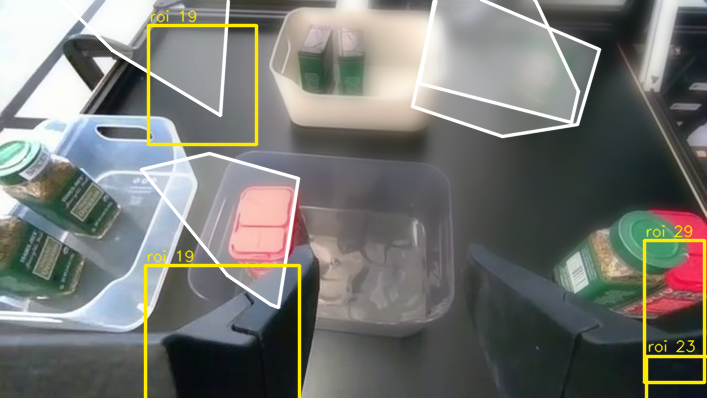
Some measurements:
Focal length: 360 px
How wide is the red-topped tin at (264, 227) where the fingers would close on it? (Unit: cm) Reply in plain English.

The real-world width of the red-topped tin at (264, 227) is close to 5.0 cm.

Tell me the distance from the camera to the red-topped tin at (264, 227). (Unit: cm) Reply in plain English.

The red-topped tin at (264, 227) sits 27.9 cm from the camera.

